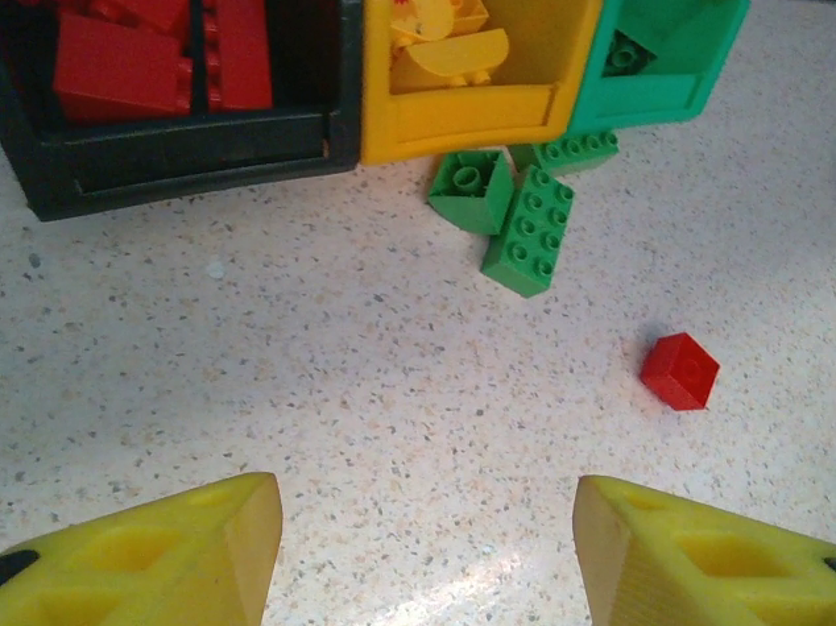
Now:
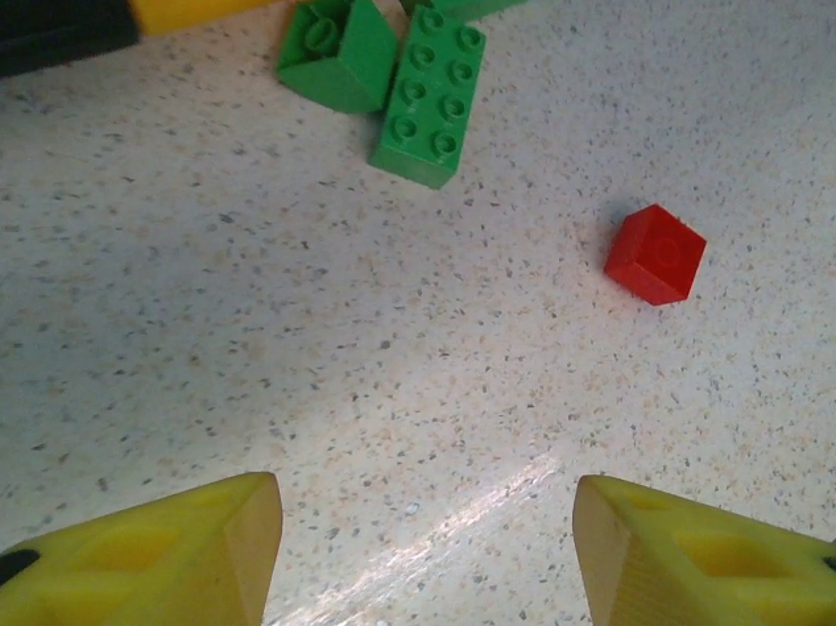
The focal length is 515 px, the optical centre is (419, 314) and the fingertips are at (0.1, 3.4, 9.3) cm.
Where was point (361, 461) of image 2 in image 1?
[454, 504]
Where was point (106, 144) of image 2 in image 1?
[303, 231]
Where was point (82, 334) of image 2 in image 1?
[269, 371]
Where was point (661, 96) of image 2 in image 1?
[686, 250]
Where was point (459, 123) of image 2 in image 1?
[554, 253]
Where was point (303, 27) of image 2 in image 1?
[451, 168]
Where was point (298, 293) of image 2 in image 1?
[423, 362]
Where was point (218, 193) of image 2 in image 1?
[374, 278]
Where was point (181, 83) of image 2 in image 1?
[358, 194]
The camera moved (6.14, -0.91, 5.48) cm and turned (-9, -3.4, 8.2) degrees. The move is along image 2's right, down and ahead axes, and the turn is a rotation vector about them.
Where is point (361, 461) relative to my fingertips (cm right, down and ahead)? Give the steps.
In image 1: (454, 504)
Lens distortion: small
With the camera's turn undone = (454, 504) rotated by (9, 3.4, -8.2) degrees = (503, 409)
Shift in x = 503 - 361 = 142 px
Pixels from centre = 503 - 419 = 84 px
Depth = (focal length · move right - pixels from centre · move ahead) / shift = (515 · 6.14 - 84 · 5.48) / 142 = (3162.1 - 460.32) / 142 = 2701.78 / 142 = 19.0 cm
Right of the camera = (x - centre x) · depth / focal length = (361 - 419) · 19.0 / 515 = -2.1 cm
Down from the camera = (y - centre y) · depth / focal length = (461 - 314) · 19.0 / 515 = 5.4 cm
Offset = (right, down, depth) - fingertips = (-2.1, 5.4, 19.0) - (0.1, 3.4, 9.3) = (-2.2, 2.0, 9.7) cm
Between the fingers? no
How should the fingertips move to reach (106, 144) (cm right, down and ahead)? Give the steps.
In image 1: (303, 231)
Lens distortion: small
With the camera's turn undone = (303, 231) rotated by (9, 3.4, -8.2) degrees = (314, 163)
Shift in x = 314 - 106 = 208 px
Pixels from centre = 314 - 419 = -105 px
Depth = (focal length · move right - pixels from centre · move ahead) / shift = (515 · 6.14 - (-105) · 5.48) / 208 = (3162.1 - (-575.4)) / 208 = 3737.5 / 208 = 18.0 cm
Right of the camera ≈ -11.1 cm
Down from the camera ≈ -6.0 cm
Offset = (right, down, depth) - fingertips = (-11.1, -6.0, 18.0) - (0.1, 3.4, 9.3) = (-11.2, -9.4, 8.7) cm
Between the fingers? no
